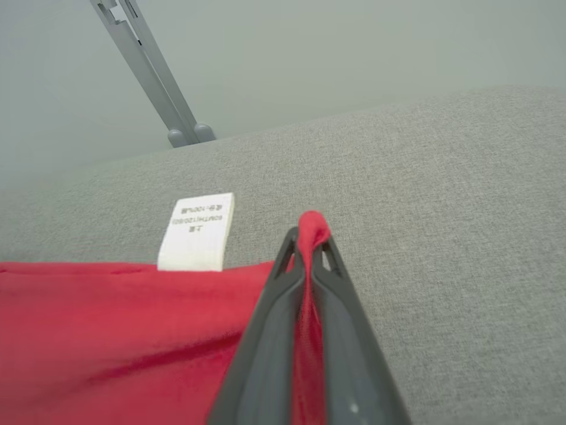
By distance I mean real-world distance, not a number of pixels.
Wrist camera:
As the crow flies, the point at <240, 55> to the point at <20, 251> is 49.1 centimetres.
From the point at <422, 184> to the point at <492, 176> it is 5.5 centimetres.
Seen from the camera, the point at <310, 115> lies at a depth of 67.5 centimetres.
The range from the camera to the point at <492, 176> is 22.1 centimetres.
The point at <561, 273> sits 16.0 centimetres from the camera.
